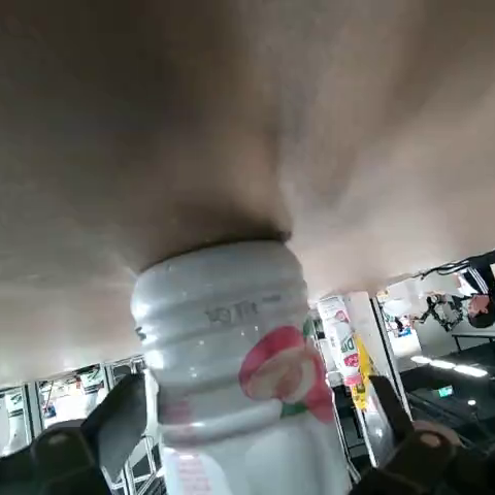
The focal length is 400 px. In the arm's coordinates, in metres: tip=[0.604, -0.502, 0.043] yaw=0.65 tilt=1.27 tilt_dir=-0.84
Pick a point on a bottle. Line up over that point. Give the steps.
Bottle: pixel (227, 372)
Going straight down, the gripper lands at: (228, 263)
Error right in the image ~ -0.005 m
Error up in the image ~ 0.040 m (as if seen from straight overhead; perspective puts the point's pixel below the landing spot)
Image right, in the arm's axes = (cos(yaw), sin(yaw)) = (cos(0.65), sin(0.65)) = (0.796, 0.605)
Image up, in the arm's axes = (-sin(yaw), cos(yaw)) = (-0.605, 0.796)
Move = error right * image right + error up * image up = -0.005 * (0.796, 0.605) + 0.040 * (-0.605, 0.796) = (-0.028, 0.029) m
Target = tip + move = (0.604, -0.502) + (-0.028, 0.029) = (0.576, -0.473) m
Length of the move = sqrt((-0.028)**2 + 0.029**2) = 0.040 m
Lined up before the move (within 0.02 m)? 0.040 >= 0.02, so no
